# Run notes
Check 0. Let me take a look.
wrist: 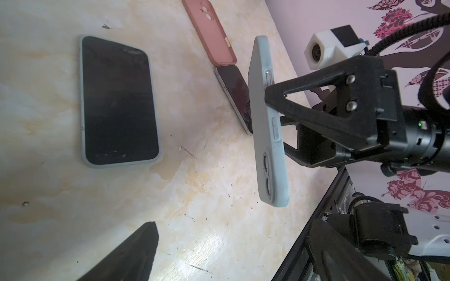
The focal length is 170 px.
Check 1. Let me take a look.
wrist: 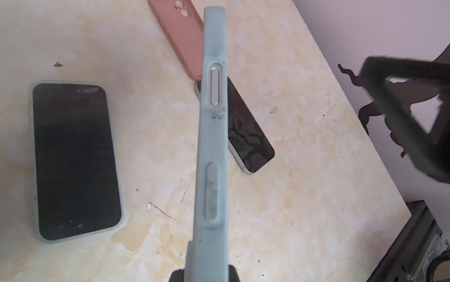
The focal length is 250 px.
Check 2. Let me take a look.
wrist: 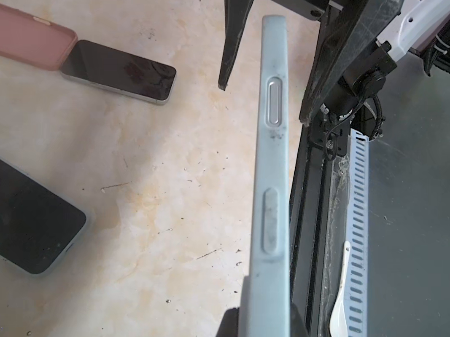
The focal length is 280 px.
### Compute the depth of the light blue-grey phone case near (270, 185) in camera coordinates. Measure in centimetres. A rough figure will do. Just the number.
8

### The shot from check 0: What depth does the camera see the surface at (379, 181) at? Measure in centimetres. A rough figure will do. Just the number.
56

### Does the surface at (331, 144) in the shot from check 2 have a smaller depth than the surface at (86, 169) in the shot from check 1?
no

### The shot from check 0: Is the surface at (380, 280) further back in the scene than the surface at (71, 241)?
no

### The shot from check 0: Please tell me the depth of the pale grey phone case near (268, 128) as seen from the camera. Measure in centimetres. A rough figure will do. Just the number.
14

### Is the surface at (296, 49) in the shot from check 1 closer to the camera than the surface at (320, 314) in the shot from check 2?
no

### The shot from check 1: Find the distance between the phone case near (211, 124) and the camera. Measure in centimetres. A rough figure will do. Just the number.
9

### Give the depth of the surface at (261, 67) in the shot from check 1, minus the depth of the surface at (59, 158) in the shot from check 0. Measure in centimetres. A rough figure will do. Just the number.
31

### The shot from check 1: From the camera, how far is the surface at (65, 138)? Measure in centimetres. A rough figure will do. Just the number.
23

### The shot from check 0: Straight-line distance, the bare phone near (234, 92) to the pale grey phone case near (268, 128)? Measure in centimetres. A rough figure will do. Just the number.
22

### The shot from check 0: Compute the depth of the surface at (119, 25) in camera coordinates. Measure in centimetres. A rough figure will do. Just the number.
24

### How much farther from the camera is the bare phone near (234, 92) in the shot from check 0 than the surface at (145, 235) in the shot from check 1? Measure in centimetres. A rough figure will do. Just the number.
9

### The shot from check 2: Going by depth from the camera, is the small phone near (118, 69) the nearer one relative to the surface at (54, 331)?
no

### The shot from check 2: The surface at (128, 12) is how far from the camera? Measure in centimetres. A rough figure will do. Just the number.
50

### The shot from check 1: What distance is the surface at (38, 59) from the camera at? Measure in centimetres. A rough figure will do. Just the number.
25

